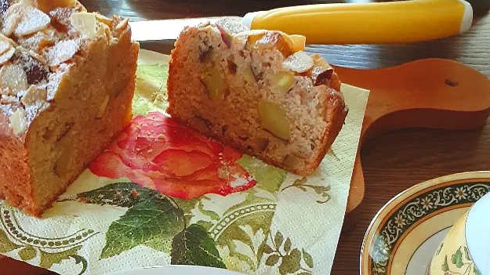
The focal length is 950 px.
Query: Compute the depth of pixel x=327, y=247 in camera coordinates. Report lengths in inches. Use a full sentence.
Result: The camera is separated from pixel x=327, y=247 by 21.9 in.
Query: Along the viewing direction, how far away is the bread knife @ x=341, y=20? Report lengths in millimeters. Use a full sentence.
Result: The bread knife @ x=341, y=20 sits 636 mm from the camera.
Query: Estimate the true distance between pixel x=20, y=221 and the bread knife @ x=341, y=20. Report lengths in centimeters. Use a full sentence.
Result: Pixel x=20, y=221 and the bread knife @ x=341, y=20 sit about 25.3 cm from each other.
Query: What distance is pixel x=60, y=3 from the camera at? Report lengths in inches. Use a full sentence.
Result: Relative to the camera, pixel x=60, y=3 sits at a depth of 23.1 in.
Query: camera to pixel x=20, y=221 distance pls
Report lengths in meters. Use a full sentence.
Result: The camera is separated from pixel x=20, y=221 by 0.572 m.
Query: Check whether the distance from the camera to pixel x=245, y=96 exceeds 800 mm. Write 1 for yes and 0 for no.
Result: 0
